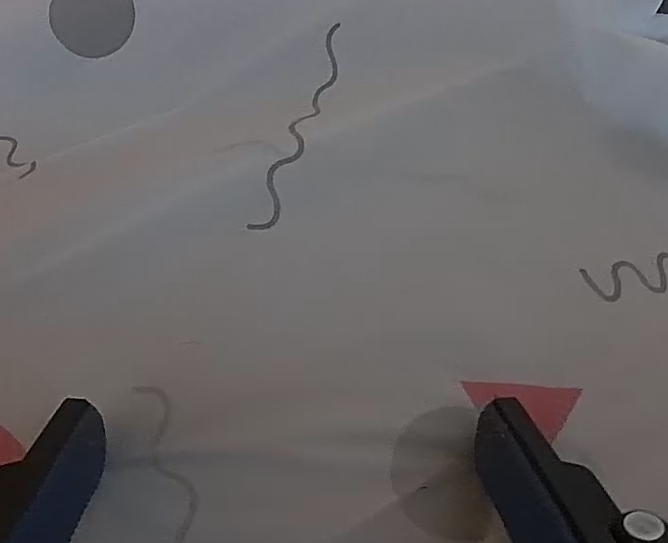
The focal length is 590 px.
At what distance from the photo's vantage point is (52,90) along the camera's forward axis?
0.179 metres

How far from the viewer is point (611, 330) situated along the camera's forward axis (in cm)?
13.4

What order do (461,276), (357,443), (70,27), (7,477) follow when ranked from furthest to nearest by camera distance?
(70,27) → (461,276) → (357,443) → (7,477)

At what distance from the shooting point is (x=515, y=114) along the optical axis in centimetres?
18.3

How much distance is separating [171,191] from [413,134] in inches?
2.89

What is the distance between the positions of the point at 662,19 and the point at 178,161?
24.5cm

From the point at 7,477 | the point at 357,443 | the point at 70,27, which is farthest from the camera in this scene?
the point at 70,27

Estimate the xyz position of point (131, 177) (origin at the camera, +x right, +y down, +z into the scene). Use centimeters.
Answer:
(-5.8, -2.7, 16.0)

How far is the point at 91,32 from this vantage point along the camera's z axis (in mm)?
173

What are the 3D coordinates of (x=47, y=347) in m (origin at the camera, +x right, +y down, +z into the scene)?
(-0.066, 0.018, 0.124)

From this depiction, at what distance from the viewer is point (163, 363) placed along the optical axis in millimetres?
124

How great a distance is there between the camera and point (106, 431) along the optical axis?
11.3cm

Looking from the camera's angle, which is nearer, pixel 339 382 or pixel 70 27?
pixel 339 382

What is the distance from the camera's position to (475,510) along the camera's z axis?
106mm

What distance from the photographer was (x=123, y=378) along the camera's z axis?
0.397ft

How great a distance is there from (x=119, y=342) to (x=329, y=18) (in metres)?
0.121

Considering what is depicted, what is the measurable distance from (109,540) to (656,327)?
0.443 feet

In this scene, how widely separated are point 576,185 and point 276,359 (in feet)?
0.342

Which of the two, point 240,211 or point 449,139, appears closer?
point 240,211

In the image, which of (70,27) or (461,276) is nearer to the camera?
(461,276)

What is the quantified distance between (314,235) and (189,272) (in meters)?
0.033

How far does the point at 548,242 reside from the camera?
0.151 m

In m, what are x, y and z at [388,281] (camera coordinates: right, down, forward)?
(0.013, 0.002, 0.141)
